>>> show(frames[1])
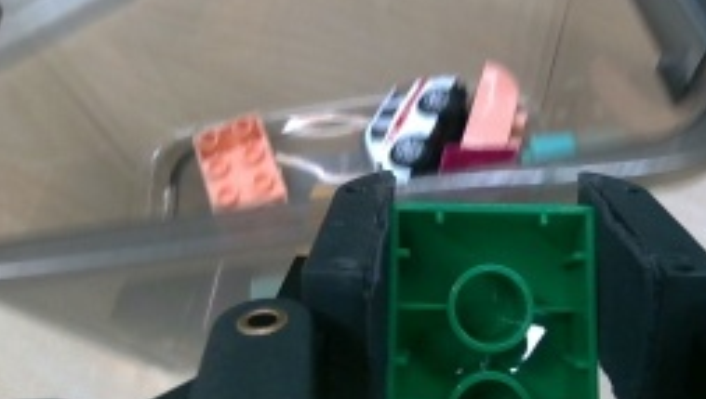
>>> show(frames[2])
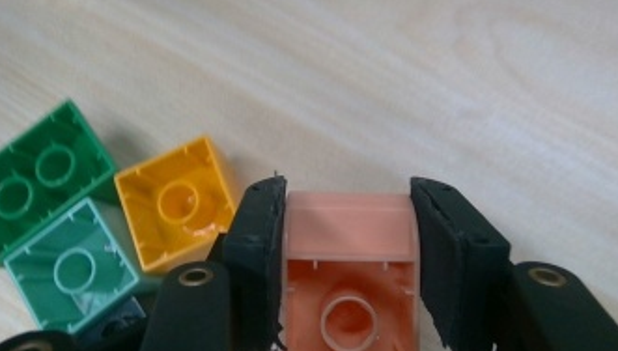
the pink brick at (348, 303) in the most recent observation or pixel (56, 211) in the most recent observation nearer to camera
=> The pink brick at (348, 303) in the most recent observation
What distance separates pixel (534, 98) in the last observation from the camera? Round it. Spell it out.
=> Six inches
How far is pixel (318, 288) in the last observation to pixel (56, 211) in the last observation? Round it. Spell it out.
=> Three inches
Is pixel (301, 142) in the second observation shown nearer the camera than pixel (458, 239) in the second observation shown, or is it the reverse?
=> Pixel (458, 239) in the second observation shown
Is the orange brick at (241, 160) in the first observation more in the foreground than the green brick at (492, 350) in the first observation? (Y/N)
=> N
